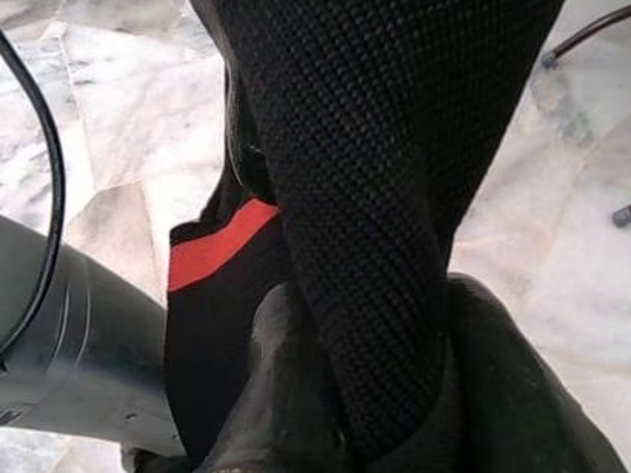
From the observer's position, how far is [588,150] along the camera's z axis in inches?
43.12

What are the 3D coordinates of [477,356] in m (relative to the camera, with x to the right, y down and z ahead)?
(0.017, 0.013, 0.065)

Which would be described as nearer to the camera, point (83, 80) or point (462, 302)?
point (462, 302)

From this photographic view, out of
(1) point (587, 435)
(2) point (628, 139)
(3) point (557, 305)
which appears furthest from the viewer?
(2) point (628, 139)

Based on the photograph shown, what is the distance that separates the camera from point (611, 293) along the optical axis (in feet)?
2.986

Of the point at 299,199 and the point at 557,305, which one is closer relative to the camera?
the point at 299,199

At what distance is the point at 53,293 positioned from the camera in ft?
0.838

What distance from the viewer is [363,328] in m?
0.061

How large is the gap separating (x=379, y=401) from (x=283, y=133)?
0.092ft

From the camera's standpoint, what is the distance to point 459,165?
2.57 inches

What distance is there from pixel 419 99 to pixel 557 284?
945 millimetres

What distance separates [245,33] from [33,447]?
964 millimetres

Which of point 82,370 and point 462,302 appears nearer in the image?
point 462,302

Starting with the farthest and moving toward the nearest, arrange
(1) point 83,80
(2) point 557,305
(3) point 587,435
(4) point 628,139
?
(1) point 83,80 → (4) point 628,139 → (2) point 557,305 → (3) point 587,435

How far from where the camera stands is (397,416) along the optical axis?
0.196ft

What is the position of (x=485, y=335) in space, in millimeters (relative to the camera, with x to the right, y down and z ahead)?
(19, 11, 68)

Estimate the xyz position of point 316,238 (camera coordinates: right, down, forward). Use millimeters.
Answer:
(0, 0, 62)

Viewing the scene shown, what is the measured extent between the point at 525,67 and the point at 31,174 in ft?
4.060

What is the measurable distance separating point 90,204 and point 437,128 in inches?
44.27

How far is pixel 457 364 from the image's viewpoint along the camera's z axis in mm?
66

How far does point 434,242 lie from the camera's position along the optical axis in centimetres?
6.3

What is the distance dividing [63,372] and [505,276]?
79.8cm

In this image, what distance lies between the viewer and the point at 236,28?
6.5 centimetres
